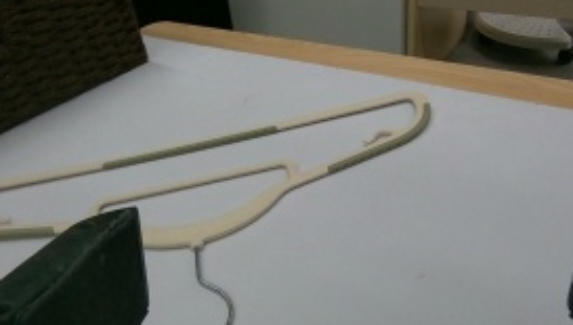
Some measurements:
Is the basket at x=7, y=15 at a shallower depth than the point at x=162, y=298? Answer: No.
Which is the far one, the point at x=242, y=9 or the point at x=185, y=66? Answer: The point at x=242, y=9.
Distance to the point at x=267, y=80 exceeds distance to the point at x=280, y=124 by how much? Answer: 8.3 cm.
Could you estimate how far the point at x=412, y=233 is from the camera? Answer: 27.8 cm.
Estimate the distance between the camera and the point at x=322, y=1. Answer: 164.8 cm.
